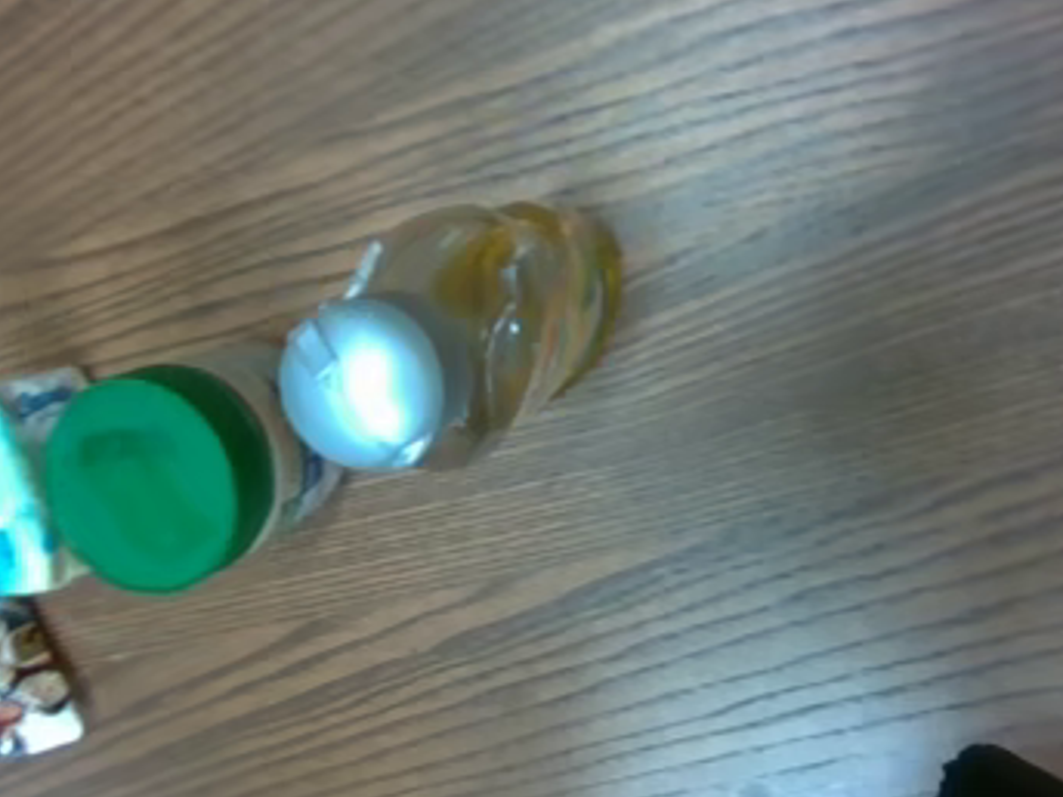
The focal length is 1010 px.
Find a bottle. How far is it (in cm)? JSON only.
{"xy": [180, 477], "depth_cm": 28.7}
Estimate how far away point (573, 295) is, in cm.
25.5
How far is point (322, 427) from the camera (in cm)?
17.8
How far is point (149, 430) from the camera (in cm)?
28.7
